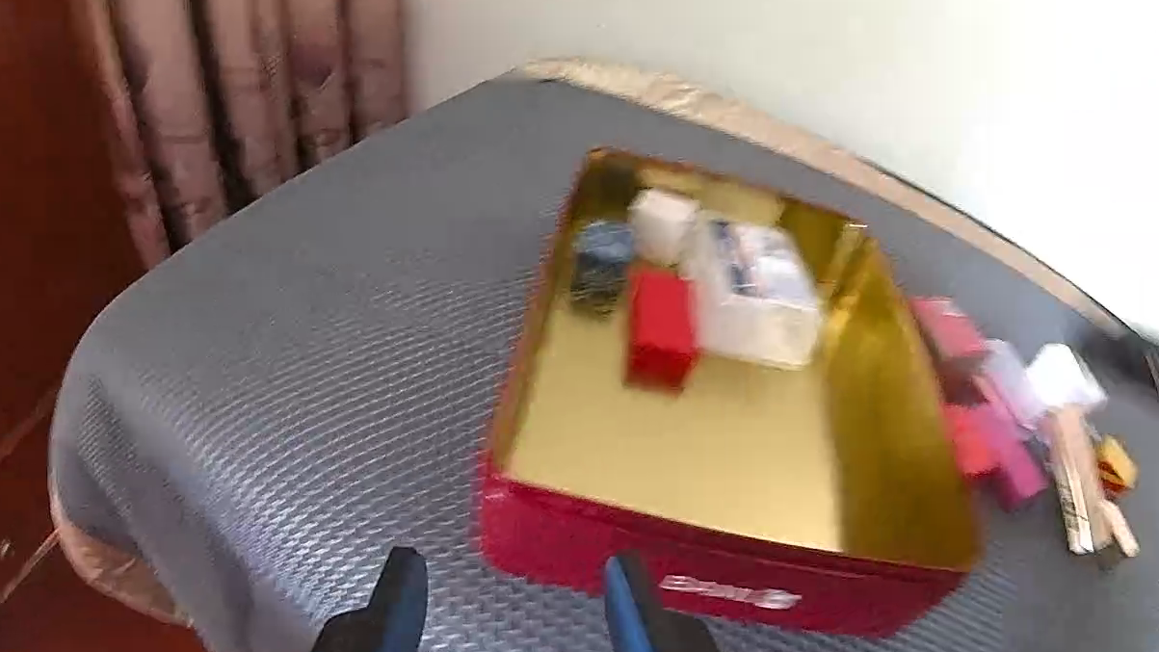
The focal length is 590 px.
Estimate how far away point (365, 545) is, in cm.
20.8
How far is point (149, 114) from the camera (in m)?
0.49
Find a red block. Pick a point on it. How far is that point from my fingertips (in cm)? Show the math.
Where the fingertips would meet: at (510, 557), depth ≈ 13.1 cm
Red block: at (660, 354), depth ≈ 25.8 cm
Ahead = object depth - fingertip depth = 25.8 - 13.1 = 12.7 cm
Right of the fingertips ≈ 6.7 cm
Down from the fingertips ≈ -5.7 cm
Straight-line distance = √(ahead² + right² + down²) = √(12.7² + 6.7² + (-5.7)²) = 15.4 cm
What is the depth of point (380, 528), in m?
0.21
